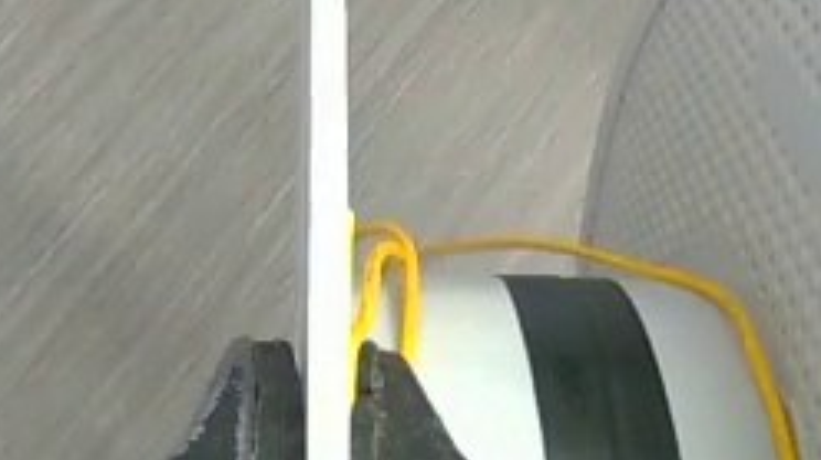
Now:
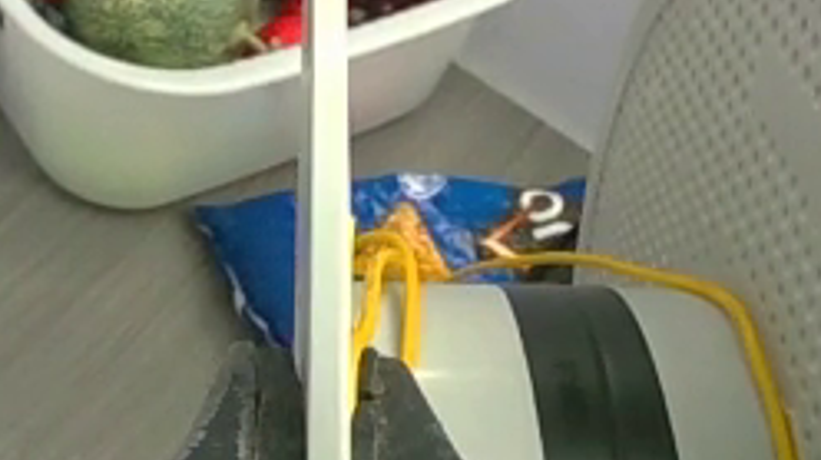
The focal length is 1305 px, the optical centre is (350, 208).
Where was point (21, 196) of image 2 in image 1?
out of view
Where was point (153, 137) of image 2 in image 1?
out of view
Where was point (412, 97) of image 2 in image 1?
out of view
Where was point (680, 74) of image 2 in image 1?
moved
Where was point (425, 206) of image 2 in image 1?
out of view
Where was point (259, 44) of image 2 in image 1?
out of view
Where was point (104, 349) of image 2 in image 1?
out of view
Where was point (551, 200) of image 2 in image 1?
out of view
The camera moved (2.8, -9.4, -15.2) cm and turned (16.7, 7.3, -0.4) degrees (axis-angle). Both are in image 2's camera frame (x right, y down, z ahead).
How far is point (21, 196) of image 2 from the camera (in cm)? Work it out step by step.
Match in image 1: out of view, so can't triangulate
Depth by eye ≈ 77.2 cm
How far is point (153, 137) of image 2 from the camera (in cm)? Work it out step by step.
Match in image 1: out of view, so can't triangulate
Depth by eye ≈ 71.1 cm
